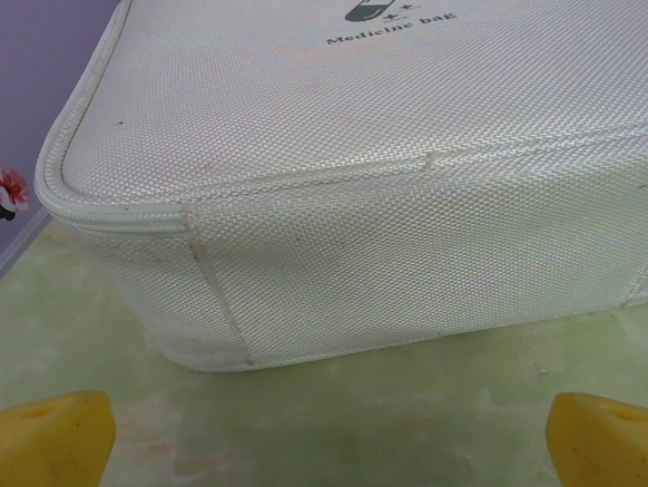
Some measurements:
### Which is nearer to us in this shot, the white woven fabric medicine bag @ [357, 184] or the spot at pixel [153, 62]?
the white woven fabric medicine bag @ [357, 184]

### Which is nearer to the camera, would you say: the spot at pixel [337, 218] or the spot at pixel [386, 302]?
the spot at pixel [337, 218]

### Of the spot at pixel [157, 438] and the spot at pixel [116, 335], which sits deeper in the scene?
the spot at pixel [116, 335]

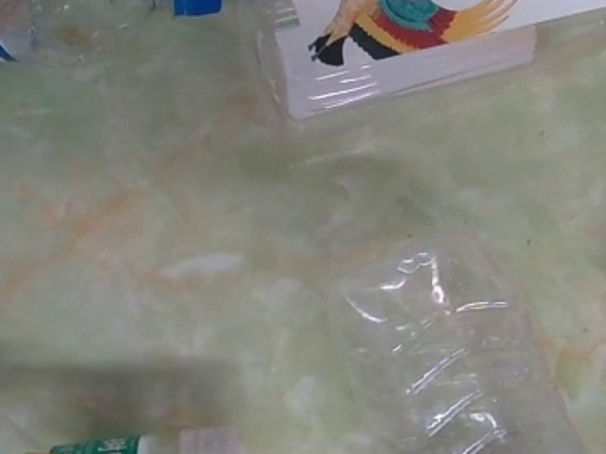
### Which is nearer to the camera, would you say: the spot at pixel [481, 427] or the spot at pixel [377, 162]?
the spot at pixel [481, 427]

### Of the spot at pixel [465, 318] and the spot at pixel [198, 245], which sits deeper in the scene?
the spot at pixel [198, 245]

